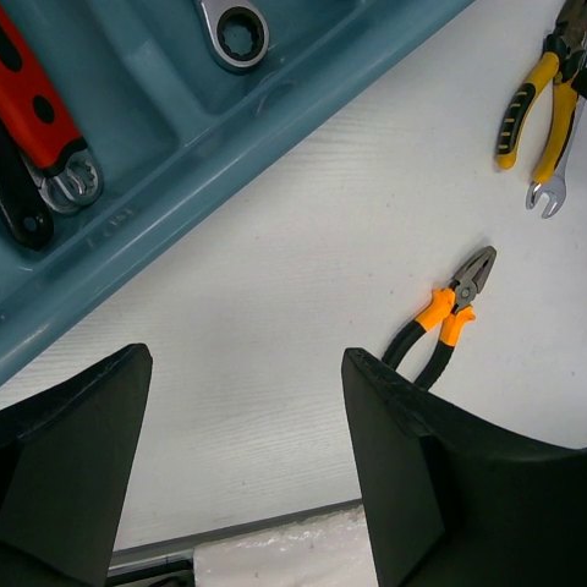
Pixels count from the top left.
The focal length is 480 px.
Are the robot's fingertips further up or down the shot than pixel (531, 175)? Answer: The robot's fingertips are further down in the shot.
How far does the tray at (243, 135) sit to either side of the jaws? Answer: 4mm left, more or less.
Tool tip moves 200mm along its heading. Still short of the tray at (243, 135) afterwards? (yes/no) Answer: no
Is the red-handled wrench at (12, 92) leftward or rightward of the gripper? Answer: Looks like left.
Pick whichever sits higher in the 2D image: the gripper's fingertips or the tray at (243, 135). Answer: The tray at (243, 135) is higher in the 2D image.
